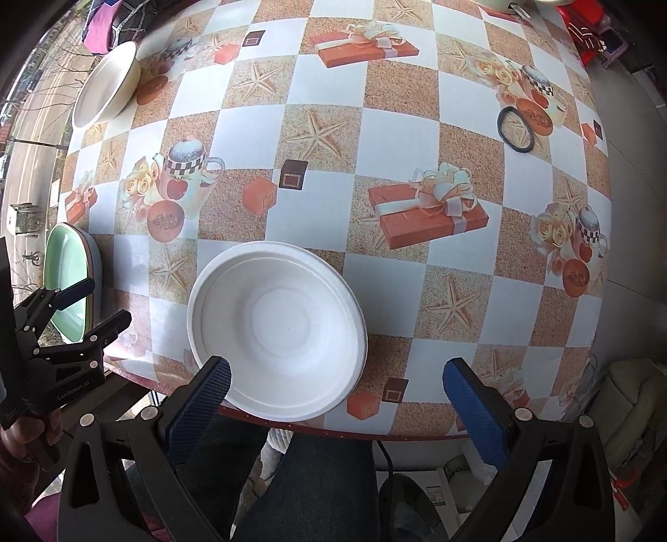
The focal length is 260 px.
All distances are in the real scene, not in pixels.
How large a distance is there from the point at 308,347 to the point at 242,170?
159 millimetres

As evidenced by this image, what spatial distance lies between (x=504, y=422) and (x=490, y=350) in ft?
0.569

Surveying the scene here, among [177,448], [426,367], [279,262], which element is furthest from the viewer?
[426,367]

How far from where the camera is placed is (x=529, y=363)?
203mm

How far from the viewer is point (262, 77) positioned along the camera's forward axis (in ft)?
0.558

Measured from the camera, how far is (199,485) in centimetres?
22.7

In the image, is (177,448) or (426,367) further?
(426,367)

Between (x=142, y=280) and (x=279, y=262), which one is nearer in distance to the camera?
(x=279, y=262)

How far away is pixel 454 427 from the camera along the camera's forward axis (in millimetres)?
219

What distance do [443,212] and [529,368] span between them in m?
0.189

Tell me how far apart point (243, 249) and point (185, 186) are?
0.109m

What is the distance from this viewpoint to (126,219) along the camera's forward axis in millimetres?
201

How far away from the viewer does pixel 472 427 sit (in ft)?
0.239

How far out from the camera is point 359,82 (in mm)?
168

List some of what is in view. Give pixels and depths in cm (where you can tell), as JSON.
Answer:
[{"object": "round table", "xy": [399, 96], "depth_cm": 16.9}, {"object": "black ring", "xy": [516, 129]}, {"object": "white bowl", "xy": [277, 331], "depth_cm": 21.0}]

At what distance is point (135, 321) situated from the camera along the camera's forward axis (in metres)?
0.221

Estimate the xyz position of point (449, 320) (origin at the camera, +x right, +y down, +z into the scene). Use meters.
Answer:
(0.096, 0.031, 0.201)

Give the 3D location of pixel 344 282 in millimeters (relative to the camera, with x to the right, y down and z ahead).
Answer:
(5, -1, 152)
